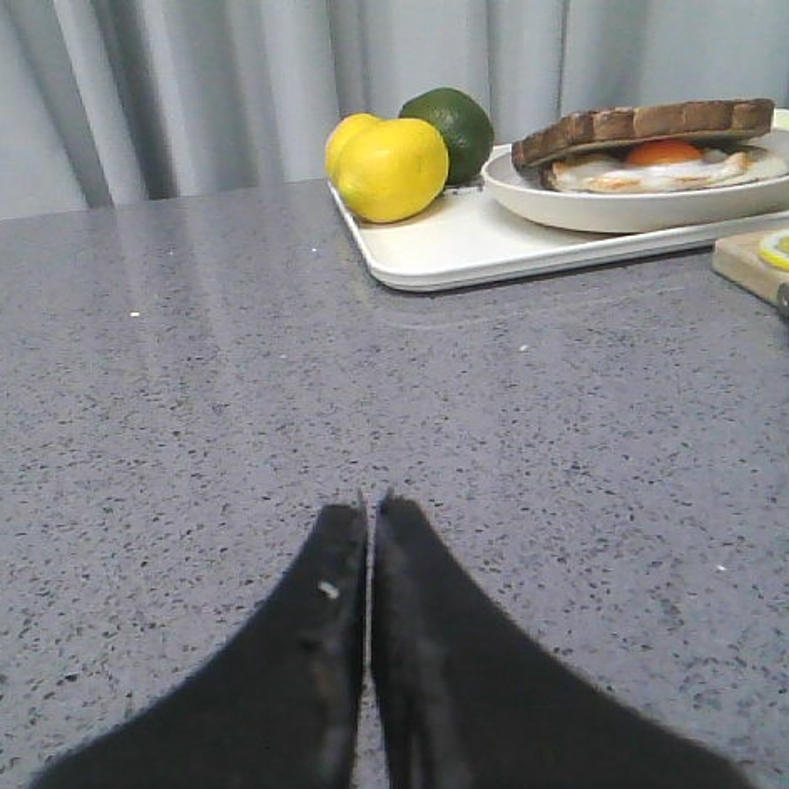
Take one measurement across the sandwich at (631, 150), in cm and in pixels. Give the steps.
True size ~ 14.6 cm
Edge pixels: (512, 160), (747, 141)
Size in pixels = sqrt((747 - 512)**2 + (160 - 141)**2) = 236 px
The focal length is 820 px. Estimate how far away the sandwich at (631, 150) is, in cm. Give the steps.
Depth = focal length * true size / size in pixels = 820 * 14.6 / 236 = 50.7 cm
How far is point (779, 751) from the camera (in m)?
0.170
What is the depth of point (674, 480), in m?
0.252
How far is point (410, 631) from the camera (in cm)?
8.5
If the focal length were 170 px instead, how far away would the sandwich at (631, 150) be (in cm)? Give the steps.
Depth = focal length * true size / size in pixels = 170 * 14.6 / 236 = 10.5 cm
